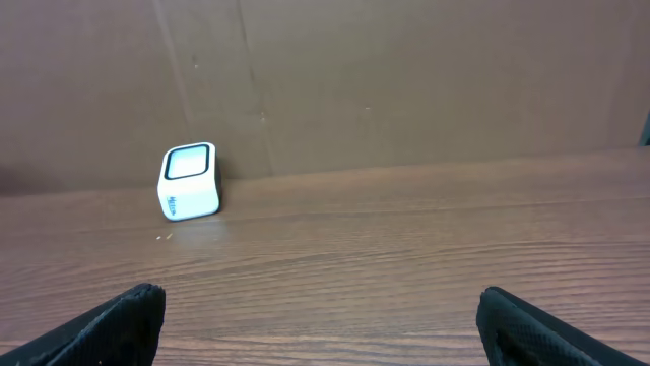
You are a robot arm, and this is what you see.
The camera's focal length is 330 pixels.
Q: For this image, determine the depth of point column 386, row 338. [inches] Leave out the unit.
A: 11.4
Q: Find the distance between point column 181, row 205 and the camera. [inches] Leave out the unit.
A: 20.4
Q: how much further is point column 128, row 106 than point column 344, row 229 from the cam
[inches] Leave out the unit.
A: 6.8
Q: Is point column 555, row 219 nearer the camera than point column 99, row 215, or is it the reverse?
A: point column 555, row 219
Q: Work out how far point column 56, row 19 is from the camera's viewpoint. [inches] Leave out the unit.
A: 22.3
